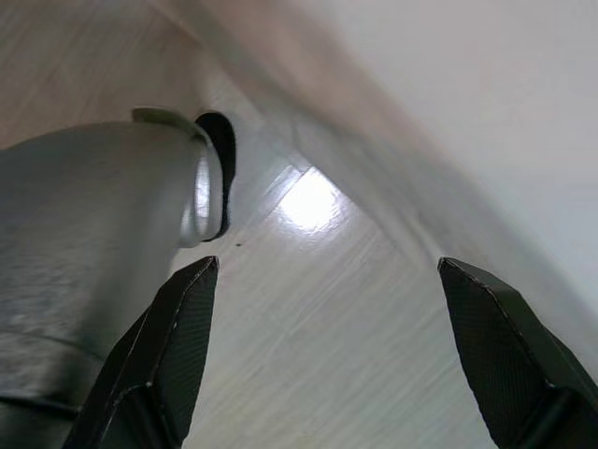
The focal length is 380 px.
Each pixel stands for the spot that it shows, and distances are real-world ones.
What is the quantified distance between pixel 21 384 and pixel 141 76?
0.55 m

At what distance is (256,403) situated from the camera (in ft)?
2.40

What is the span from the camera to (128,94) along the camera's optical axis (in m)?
0.55

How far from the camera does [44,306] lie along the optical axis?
0.09 metres

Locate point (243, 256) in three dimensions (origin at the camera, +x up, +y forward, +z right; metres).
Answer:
(-0.062, 0.645, -0.096)

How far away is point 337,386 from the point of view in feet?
2.40

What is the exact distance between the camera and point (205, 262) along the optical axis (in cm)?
10.3

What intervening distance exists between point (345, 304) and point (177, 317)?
0.63m

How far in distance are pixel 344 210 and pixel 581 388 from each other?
1.859 ft

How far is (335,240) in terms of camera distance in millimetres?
640

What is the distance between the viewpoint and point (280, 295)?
669mm

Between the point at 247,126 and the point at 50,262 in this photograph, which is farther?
the point at 247,126

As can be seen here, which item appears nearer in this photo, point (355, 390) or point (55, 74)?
point (55, 74)

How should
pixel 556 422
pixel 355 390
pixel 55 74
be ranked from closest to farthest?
pixel 556 422 → pixel 55 74 → pixel 355 390

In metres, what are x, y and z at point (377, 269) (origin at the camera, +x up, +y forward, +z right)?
(-0.086, 0.660, 0.136)

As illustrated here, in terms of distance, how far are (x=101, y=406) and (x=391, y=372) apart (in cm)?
75.0

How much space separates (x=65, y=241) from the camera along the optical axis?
0.10 m

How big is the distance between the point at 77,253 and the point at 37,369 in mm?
32

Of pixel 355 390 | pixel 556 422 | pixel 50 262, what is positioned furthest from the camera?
pixel 355 390

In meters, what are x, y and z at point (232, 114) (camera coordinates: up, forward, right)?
(0.161, 0.573, -0.102)

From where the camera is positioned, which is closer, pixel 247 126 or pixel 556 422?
pixel 556 422

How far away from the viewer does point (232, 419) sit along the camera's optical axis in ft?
2.43
